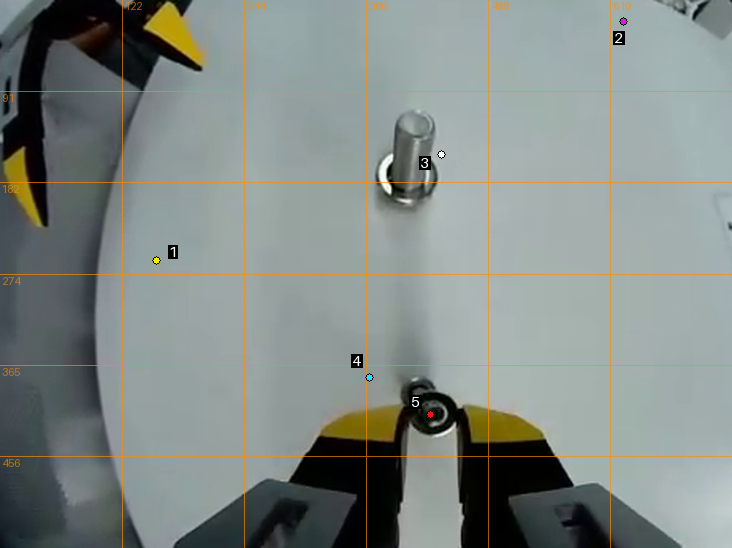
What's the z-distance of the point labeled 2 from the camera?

252 mm

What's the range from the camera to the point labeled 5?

120 mm

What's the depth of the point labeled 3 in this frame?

208 mm

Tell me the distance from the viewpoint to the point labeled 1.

203 mm

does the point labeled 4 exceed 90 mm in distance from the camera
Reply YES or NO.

YES

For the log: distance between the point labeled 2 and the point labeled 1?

589 mm

